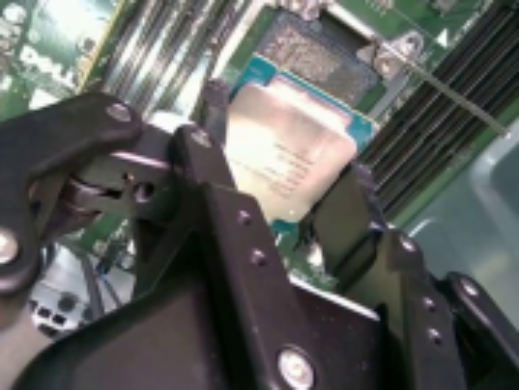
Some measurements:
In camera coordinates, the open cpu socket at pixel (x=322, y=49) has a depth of 19.3 centimeters.
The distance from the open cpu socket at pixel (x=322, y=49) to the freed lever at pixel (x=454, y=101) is 6.3 centimeters.
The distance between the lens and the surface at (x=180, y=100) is 20.8 centimeters.
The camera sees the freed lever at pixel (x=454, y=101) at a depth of 20.2 centimeters.
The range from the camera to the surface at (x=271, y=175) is 14.8 centimeters.
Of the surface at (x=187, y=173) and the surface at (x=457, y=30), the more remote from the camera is the surface at (x=457, y=30).
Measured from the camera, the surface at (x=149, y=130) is 11.4 centimeters away.
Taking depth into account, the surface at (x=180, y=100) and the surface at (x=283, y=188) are 8.2 centimeters apart.
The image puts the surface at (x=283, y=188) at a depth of 15.1 centimeters.
